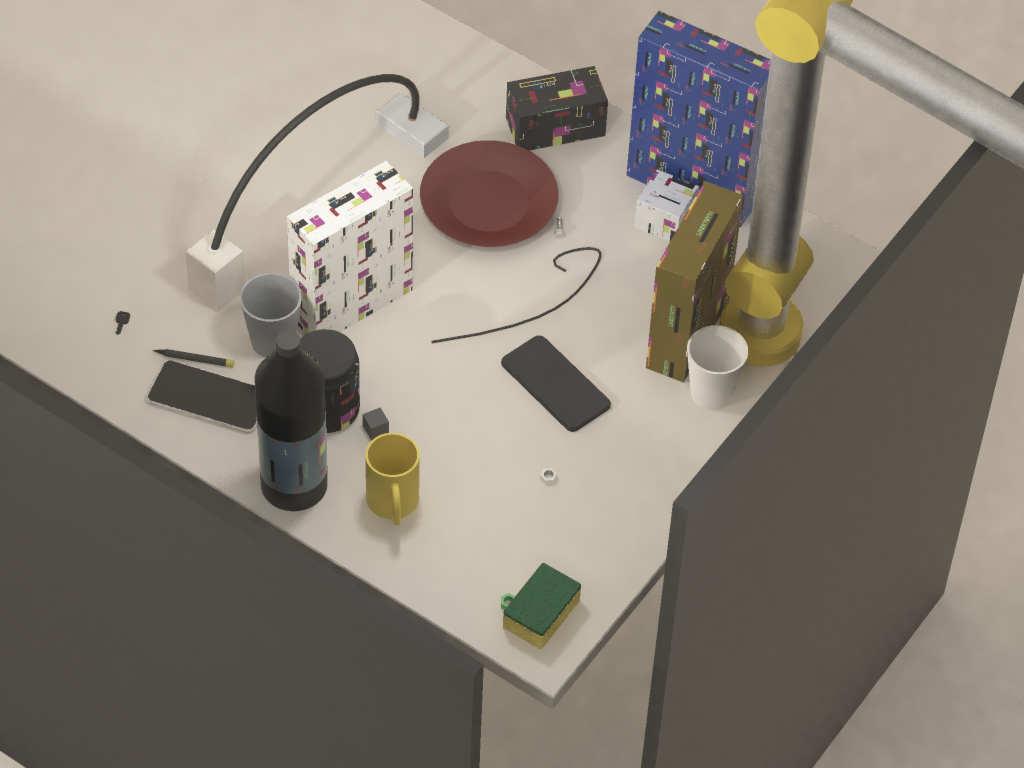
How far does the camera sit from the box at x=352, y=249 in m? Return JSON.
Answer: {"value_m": 4.32}
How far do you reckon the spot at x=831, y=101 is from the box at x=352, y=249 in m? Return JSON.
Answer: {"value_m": 1.57}
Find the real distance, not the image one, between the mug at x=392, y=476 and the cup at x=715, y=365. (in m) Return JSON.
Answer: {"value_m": 0.50}
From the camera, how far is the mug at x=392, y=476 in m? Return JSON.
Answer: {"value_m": 4.18}
